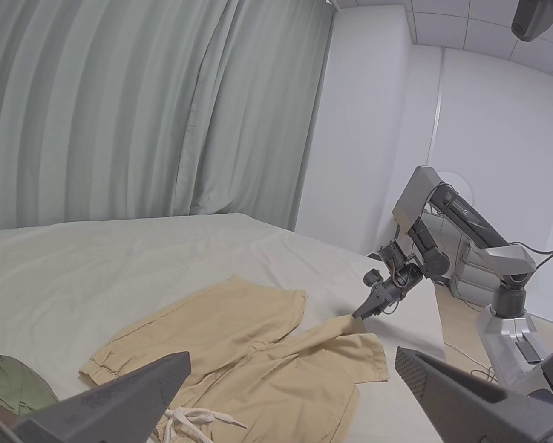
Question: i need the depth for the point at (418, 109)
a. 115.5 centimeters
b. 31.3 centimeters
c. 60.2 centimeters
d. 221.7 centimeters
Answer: d

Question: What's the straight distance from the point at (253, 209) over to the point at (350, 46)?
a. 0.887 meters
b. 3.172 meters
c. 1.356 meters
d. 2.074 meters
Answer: d

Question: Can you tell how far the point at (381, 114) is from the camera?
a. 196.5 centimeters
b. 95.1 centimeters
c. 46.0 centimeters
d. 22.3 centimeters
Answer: a

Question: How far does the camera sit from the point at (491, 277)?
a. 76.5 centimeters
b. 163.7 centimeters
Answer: b

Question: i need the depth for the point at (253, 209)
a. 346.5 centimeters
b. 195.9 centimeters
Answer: b

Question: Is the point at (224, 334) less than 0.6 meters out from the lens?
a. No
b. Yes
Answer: b

